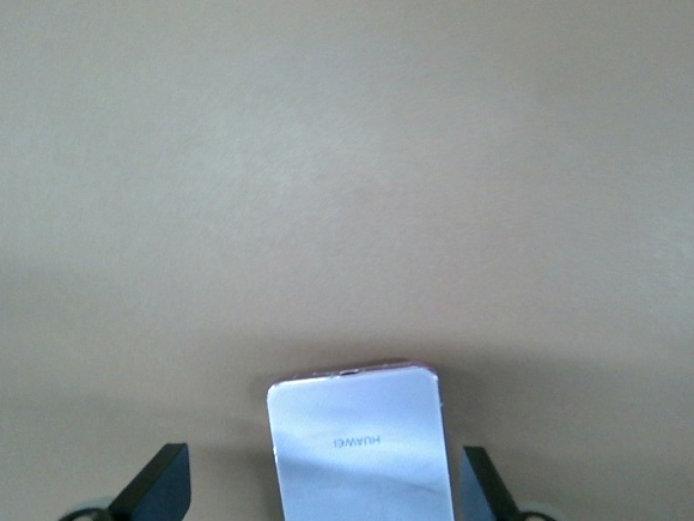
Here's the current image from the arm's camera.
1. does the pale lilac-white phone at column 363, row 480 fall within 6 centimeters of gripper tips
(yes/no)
Yes.
